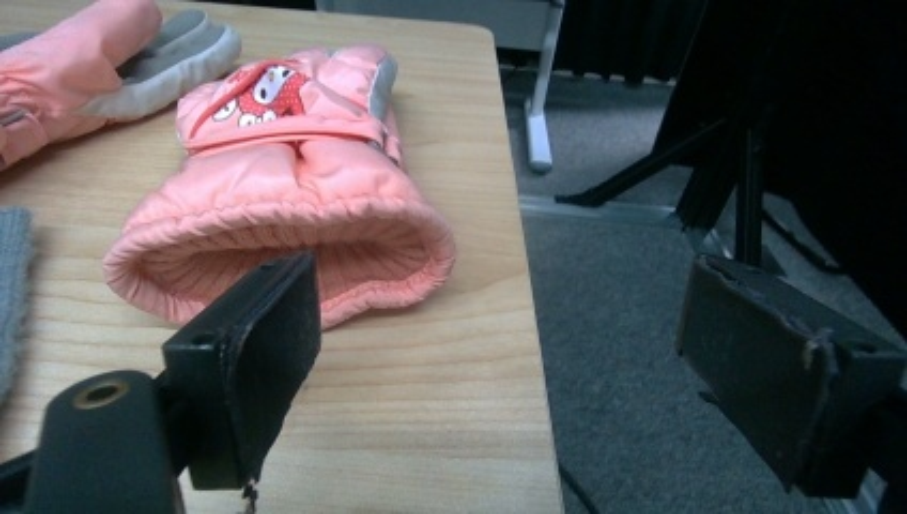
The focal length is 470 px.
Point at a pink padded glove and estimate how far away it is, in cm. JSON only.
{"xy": [291, 183], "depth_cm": 13.0}
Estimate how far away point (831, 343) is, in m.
0.061
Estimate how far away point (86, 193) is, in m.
0.204
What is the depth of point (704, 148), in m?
1.151
